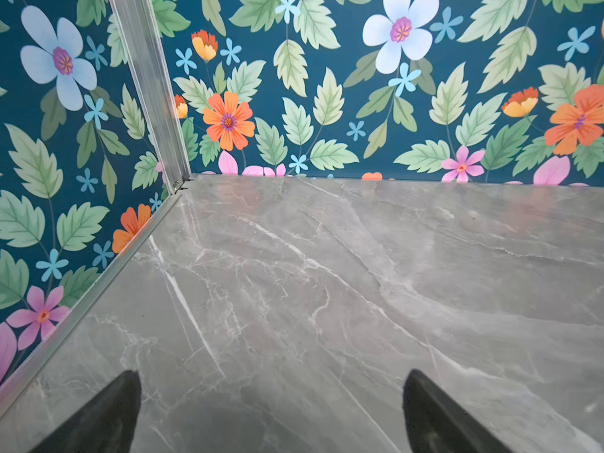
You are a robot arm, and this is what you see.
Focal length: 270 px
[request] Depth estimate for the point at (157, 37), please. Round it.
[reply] 0.38m
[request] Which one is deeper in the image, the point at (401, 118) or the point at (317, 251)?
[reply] the point at (401, 118)
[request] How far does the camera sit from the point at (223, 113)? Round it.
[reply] 0.43m
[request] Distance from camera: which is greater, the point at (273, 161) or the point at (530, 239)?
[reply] the point at (273, 161)
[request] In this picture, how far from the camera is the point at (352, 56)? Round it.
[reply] 0.38m
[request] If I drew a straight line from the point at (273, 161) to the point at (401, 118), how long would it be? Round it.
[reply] 0.21m
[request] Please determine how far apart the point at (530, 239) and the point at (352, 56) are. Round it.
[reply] 0.30m
